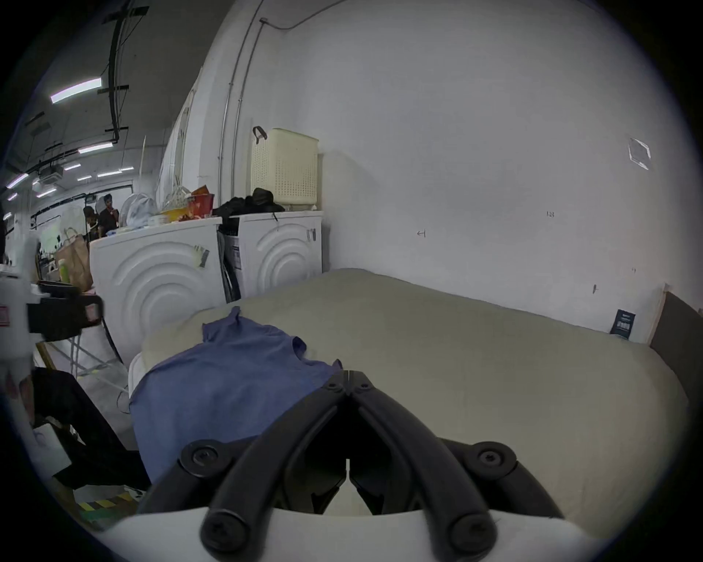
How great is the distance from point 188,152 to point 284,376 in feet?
6.833

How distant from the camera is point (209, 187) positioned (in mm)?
1299

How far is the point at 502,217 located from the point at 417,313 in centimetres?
61.5

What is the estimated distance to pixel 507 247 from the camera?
2.587 ft

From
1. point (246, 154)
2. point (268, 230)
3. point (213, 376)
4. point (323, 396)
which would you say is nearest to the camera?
point (323, 396)

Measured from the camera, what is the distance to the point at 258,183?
1052 millimetres

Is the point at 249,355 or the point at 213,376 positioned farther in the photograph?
the point at 249,355

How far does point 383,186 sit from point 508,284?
0.837 m

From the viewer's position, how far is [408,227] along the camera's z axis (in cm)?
107.0

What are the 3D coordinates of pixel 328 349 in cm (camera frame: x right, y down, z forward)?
(-5.8, 17.5, 51.2)

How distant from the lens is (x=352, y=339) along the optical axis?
0.561 metres

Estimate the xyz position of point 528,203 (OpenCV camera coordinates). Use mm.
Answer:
(803, -354, 676)

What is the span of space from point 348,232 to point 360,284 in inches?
17.88

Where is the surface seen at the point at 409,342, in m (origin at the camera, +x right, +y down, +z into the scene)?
(0.162, 0.171, 0.552)

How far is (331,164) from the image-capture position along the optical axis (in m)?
1.247

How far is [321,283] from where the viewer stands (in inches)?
39.61

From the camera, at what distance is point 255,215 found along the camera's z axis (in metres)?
0.857

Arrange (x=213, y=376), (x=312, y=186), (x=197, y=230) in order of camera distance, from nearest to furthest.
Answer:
1. (x=213, y=376)
2. (x=197, y=230)
3. (x=312, y=186)

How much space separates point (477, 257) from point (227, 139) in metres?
1.991

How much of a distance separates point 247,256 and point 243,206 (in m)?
0.253

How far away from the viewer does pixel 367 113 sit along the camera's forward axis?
39.66 inches
